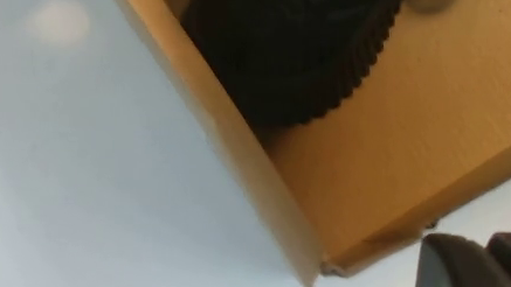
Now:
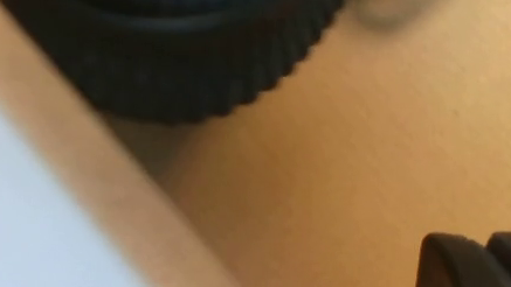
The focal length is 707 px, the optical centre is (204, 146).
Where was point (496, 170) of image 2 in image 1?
[489, 15]
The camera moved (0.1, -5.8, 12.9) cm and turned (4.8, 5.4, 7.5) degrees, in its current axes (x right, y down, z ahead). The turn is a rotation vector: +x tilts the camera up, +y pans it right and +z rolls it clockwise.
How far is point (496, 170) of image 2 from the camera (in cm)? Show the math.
Match in image 1: (489, 15)
Lens distortion: small
With the camera's turn undone = (489, 15) rotated by (-4.8, -5.4, -7.5) degrees = (396, 48)
Shift in y = 48 - 170 = -122 px
Pixels from centre = 48 - 146 = -98 px
Depth = (focal length * move down - pixels from centre * move ahead) / shift = (707 * (-5.8) - (-98) * 12.9) / (-122) = (-4100.6 - (-1264.2)) / (-122) = -2836.4 / (-122) = 23.2 cm
